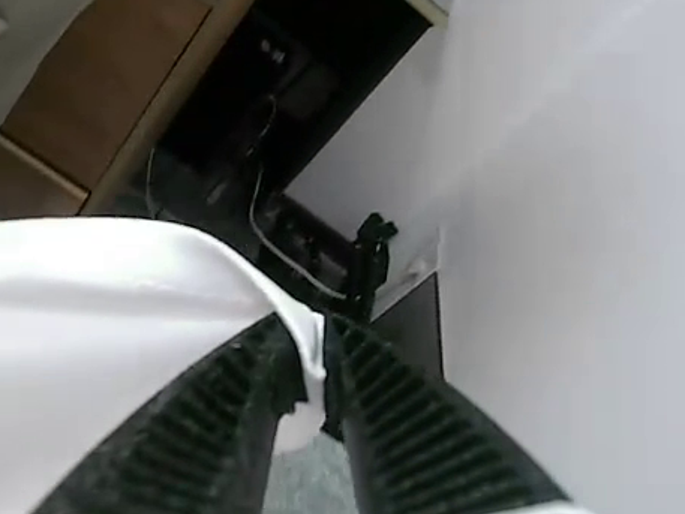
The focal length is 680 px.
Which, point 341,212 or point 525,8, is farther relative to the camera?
point 341,212

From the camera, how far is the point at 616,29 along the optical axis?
2.552 feet

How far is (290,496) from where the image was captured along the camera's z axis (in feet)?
1.036

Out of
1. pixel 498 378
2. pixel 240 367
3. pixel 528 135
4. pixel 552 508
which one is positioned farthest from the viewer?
pixel 528 135

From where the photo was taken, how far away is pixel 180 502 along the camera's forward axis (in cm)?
8.5

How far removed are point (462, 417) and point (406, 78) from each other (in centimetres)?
100.4

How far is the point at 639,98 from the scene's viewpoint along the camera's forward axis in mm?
698

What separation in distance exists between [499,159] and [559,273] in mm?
238

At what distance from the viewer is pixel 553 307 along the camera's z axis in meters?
0.673

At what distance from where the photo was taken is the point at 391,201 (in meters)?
1.091

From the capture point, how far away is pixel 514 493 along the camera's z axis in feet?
0.281

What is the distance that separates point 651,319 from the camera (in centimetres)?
56.5

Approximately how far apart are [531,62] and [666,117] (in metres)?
0.282

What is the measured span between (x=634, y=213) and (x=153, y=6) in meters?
0.568

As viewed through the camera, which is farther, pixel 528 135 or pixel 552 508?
pixel 528 135

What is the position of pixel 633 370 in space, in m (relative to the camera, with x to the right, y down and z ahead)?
(0.235, 0.092, 0.558)

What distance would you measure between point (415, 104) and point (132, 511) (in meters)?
1.010

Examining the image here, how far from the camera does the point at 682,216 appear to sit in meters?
0.584

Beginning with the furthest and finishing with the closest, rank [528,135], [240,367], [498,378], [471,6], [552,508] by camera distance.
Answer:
[471,6] → [528,135] → [498,378] → [240,367] → [552,508]

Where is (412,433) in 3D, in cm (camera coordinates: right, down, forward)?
(1.0, 2.5, 9.7)

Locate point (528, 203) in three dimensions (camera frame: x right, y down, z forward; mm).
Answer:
(216, -63, 787)

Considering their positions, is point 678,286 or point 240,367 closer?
point 240,367
